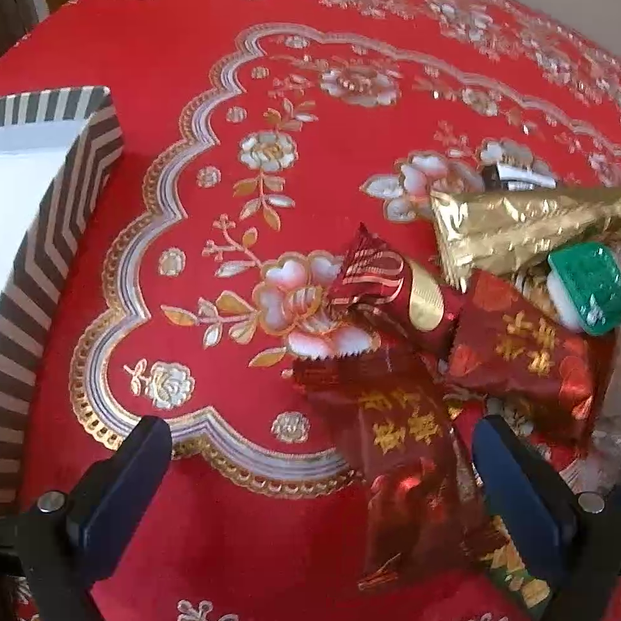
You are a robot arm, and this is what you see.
[request] Moving sideways at a steady speed, the gold packet at [502, 232] would exit the picture quickest by heading which way, left or right?
A) right
B) left
[reply] A
[request] Which way should the camera pan to push the gold packet at [502, 232] further from the centre of the view, left or right?
A) right
B) left
[reply] B
